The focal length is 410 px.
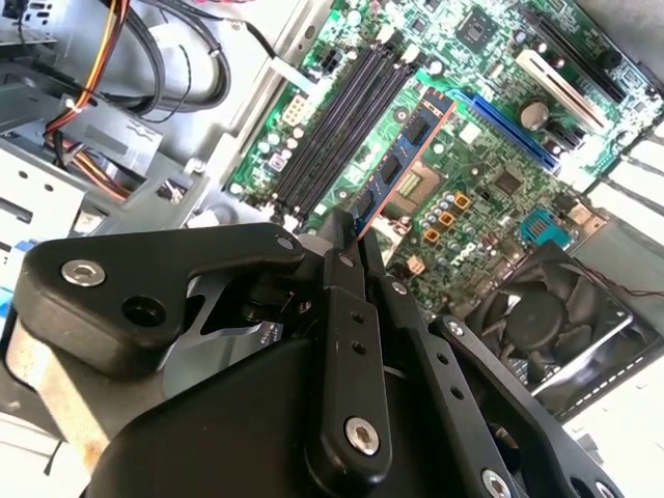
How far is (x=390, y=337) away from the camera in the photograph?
105 mm

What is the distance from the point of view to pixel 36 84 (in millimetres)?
248

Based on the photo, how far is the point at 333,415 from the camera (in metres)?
0.065

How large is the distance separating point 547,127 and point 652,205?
0.089 m

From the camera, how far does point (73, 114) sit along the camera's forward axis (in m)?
0.249

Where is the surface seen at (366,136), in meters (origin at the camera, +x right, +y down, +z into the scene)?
(0.026, -0.083, 0.303)

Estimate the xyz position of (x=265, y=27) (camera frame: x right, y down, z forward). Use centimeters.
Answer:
(-4.5, -15.2, 28.0)

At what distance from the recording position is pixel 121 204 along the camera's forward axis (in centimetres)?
23.7

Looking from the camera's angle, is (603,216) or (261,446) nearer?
(261,446)

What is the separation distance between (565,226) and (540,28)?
0.150 meters

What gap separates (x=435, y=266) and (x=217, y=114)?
21.8 cm

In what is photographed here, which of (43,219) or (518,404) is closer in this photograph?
(518,404)

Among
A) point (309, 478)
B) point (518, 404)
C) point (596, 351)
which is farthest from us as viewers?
point (596, 351)

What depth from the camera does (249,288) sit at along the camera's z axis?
4.21 inches

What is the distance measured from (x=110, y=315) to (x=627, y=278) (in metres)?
0.300

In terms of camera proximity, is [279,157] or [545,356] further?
[279,157]

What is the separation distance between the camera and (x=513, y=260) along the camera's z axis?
0.359 m

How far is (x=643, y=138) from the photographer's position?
1.030ft

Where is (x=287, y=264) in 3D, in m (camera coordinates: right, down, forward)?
(-0.011, 0.004, 0.105)

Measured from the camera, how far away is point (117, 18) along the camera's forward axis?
0.772ft

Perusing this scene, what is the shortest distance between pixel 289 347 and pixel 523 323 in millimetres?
246

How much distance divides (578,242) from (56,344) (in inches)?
13.58

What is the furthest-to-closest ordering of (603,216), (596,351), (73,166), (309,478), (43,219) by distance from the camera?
(603,216), (73,166), (596,351), (43,219), (309,478)
